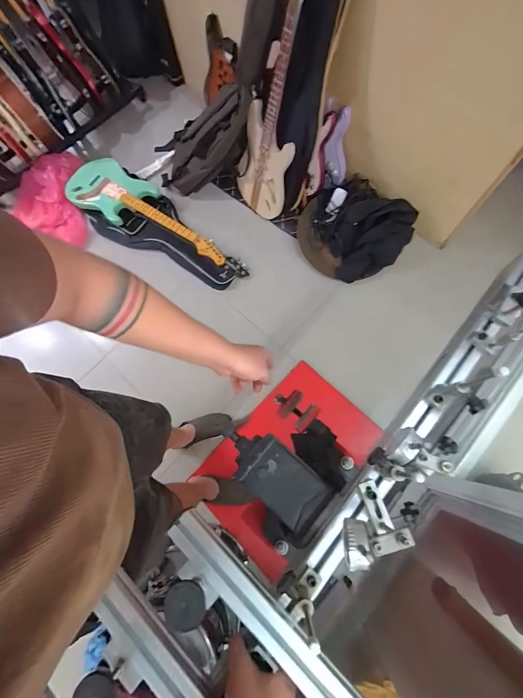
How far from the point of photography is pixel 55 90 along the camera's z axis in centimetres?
167.0

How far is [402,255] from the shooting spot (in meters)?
1.521

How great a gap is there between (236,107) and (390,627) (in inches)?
78.98

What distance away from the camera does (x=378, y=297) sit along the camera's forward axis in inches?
61.61

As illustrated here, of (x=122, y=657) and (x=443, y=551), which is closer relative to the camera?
(x=122, y=657)

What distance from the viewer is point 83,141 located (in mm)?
1916

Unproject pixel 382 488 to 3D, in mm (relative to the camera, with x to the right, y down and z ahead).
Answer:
(183, 211, 478)

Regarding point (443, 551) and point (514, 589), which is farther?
point (443, 551)

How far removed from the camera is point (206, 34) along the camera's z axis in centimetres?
151.1

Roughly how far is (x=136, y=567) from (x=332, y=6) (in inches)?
67.02

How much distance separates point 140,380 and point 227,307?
53.6 centimetres

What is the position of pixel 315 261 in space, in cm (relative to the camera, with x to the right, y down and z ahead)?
(27.3, -45.0, 159.7)

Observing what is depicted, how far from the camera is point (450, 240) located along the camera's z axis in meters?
1.543

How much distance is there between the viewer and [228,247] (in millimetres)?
1703

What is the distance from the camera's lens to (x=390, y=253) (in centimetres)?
150.1

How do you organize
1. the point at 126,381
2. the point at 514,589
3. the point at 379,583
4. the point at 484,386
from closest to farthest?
the point at 514,589, the point at 379,583, the point at 484,386, the point at 126,381

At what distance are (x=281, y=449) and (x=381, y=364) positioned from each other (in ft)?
4.151

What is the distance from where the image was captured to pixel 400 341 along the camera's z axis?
5.360ft

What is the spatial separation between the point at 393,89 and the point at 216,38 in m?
0.910

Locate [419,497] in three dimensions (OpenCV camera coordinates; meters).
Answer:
(0.565, 0.531, 1.130)

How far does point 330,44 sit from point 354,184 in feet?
1.928

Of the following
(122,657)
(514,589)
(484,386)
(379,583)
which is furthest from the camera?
(484,386)

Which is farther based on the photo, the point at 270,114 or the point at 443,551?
the point at 270,114
